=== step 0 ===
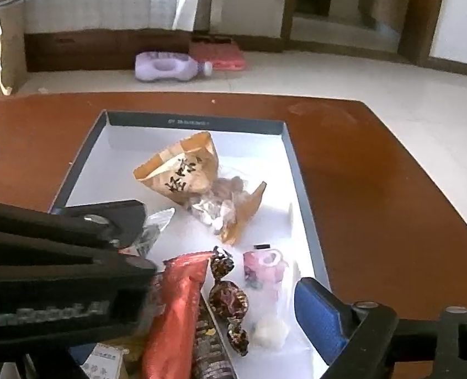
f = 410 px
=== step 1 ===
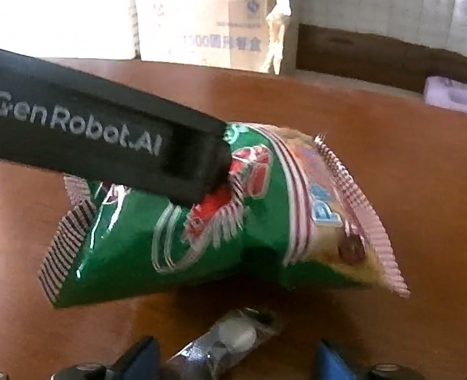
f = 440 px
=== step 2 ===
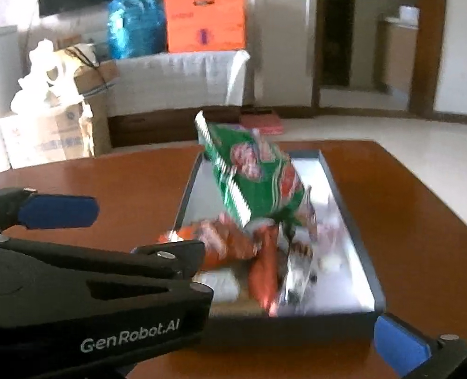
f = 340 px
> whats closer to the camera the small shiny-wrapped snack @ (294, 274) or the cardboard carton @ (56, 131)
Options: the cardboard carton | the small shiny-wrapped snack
the small shiny-wrapped snack
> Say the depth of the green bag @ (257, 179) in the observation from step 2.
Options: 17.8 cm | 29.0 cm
29.0 cm
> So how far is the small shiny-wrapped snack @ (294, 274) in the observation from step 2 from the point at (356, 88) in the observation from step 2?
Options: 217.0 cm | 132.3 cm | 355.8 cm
355.8 cm
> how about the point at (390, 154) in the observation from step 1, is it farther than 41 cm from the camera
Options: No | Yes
No
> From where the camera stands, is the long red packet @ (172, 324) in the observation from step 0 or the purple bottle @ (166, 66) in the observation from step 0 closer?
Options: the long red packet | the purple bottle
the long red packet
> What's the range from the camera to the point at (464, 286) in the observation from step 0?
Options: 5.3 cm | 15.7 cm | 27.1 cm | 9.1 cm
27.1 cm
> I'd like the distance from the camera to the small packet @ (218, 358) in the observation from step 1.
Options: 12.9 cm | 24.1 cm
12.9 cm
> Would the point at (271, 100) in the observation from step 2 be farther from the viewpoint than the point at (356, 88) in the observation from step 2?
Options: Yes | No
No
